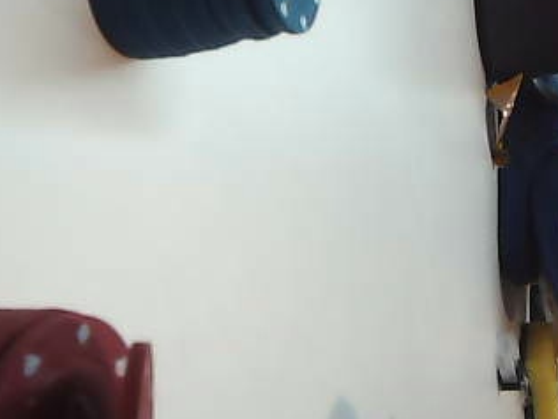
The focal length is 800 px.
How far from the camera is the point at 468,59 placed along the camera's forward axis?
699 millimetres

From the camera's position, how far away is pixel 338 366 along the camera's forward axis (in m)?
0.385

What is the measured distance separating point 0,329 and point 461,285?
562 mm

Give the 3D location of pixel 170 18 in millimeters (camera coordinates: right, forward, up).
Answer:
(-28, 207, 50)

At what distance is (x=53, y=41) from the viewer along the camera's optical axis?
7.83 inches

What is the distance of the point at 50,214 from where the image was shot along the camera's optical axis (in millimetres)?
197

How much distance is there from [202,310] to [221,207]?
0.038 metres

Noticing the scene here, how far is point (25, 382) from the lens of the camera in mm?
112

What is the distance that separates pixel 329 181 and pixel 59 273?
20.1cm

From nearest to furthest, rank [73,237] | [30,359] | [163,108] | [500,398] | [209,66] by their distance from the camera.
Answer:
[30,359]
[73,237]
[163,108]
[209,66]
[500,398]

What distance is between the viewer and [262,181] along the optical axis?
1.028 feet

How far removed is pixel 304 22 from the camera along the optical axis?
208mm

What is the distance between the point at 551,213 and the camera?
2.606ft

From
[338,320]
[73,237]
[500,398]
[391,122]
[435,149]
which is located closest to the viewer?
[73,237]

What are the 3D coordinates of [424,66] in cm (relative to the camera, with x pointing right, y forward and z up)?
(9.8, 55.8, 9.8)

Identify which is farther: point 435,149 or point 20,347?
point 435,149

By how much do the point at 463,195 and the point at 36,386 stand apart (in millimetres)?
583

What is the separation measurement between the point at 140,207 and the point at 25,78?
5.8 centimetres

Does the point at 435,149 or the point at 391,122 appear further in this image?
the point at 435,149

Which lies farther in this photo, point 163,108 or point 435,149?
point 435,149

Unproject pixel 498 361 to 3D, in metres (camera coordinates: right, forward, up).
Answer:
(0.209, 0.796, -0.145)

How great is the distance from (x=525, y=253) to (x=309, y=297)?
517 mm

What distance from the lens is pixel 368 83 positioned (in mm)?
441
